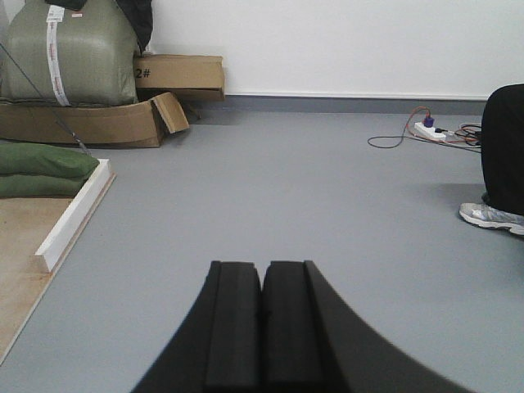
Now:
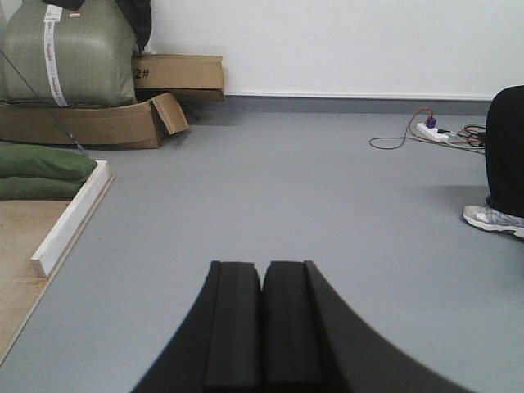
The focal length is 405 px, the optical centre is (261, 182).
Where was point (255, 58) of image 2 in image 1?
[254, 58]
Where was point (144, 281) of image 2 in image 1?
[146, 276]
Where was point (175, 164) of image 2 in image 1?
[176, 163]
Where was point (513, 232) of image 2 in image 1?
[509, 228]
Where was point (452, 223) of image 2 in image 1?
[449, 221]
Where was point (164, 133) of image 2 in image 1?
[165, 132]
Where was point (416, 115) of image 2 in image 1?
[414, 114]
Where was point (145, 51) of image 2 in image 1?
[146, 52]
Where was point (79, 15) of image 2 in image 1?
[81, 15]
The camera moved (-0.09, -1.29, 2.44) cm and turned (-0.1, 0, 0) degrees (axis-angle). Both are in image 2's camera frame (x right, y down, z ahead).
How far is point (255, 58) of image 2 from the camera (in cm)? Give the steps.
Match in image 1: (254, 58)
Lens distortion: small
Corrected for the turn = (254, 58) rotated by (0.1, 0, 0) degrees = (254, 57)
Disparity in x = 254 - 255 = -1 px, too small to triangulate
Depth by eye ≈ 251.0 cm
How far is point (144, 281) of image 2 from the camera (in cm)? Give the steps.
Match in image 1: (146, 276)
Lens distortion: small
Corrected for the turn = (146, 276) rotated by (0.1, 0, 0) degrees = (146, 275)
Disparity in y = 275 - 281 = -6 px, too small to triangulate
Depth by eye ≈ 136.5 cm
